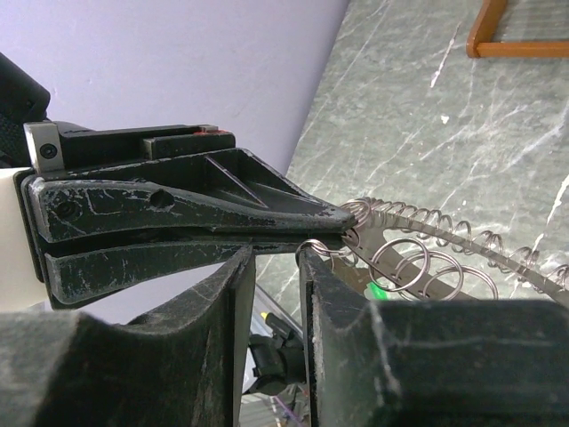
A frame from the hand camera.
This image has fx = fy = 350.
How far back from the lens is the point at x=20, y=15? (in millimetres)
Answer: 491
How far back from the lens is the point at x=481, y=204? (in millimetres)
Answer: 469
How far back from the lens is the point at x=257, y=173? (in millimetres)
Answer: 186
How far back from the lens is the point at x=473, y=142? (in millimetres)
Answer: 492
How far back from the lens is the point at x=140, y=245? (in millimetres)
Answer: 144
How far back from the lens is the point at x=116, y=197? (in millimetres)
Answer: 133
